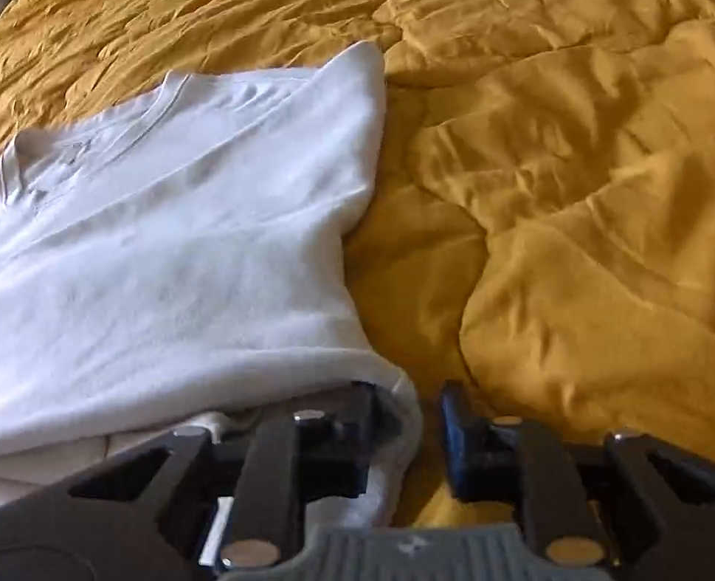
> Depth of the sweatshirt at (125, 247) from the viewer, in cm? Format: JSON
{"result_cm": 22.4}
> Does the camera see the point at (708, 66) at a greater distance than the point at (7, 384)? Format: JSON
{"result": true}
> Tell me the distance between the sweatshirt at (125, 247) and the point at (708, 66). I need it in cm. Format: JSON
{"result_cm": 30.2}
> How far off is the point at (215, 381) from whoever took this picture, in cm? Format: JSON
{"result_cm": 14.8}
> The point at (126, 219) is how far from the camera, in cm? Format: JSON
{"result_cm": 28.0}
> Assess if the point at (574, 500) is at a larger distance from the camera than the point at (577, 242). Format: JSON
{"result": false}
> the depth at the point at (331, 65), in cm? Format: JSON
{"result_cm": 28.1}
